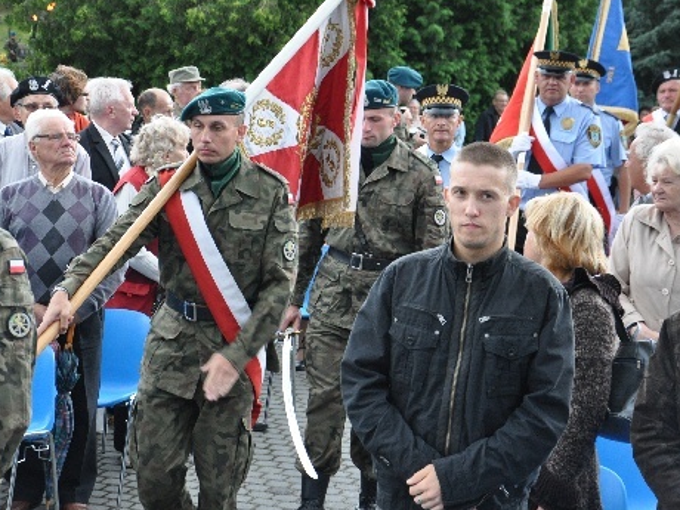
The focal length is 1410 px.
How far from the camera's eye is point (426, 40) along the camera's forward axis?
1138 inches

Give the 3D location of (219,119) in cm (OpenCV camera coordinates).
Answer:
(-53, -59, 613)

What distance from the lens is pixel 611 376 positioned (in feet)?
17.5

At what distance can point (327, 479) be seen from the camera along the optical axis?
751cm

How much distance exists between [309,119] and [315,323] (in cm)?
130

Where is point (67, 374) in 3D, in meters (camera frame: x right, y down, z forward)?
(-1.47, 0.65, 7.55)

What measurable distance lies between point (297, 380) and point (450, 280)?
699 centimetres

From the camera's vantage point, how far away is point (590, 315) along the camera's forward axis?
17.4 feet

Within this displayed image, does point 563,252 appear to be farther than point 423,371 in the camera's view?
Yes

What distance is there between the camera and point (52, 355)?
708 centimetres

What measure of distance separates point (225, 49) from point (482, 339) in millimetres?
20421

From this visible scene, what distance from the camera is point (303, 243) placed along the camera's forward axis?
26.2ft

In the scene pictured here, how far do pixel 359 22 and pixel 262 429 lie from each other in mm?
3782

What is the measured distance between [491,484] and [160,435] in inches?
85.5

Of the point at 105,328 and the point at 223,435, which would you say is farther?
the point at 105,328

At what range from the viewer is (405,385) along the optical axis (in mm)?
4417

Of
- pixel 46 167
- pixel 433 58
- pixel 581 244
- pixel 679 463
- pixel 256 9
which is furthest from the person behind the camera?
pixel 433 58

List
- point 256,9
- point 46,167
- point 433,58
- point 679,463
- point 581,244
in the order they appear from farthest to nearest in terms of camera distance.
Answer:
1. point 433,58
2. point 256,9
3. point 46,167
4. point 581,244
5. point 679,463

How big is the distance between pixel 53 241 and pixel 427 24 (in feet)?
72.4

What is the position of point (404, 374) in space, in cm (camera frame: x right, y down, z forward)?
(20, 37, 442)

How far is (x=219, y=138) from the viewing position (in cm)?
614

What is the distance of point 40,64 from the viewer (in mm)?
25968

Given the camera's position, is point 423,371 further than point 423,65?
No
